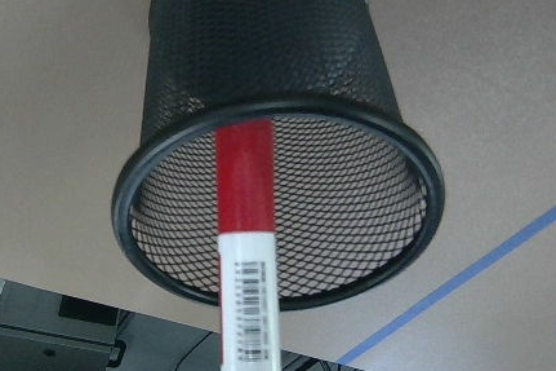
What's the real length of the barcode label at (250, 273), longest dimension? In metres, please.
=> I'd say 0.023 metres.
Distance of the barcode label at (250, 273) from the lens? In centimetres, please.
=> Close to 14.3 centimetres.
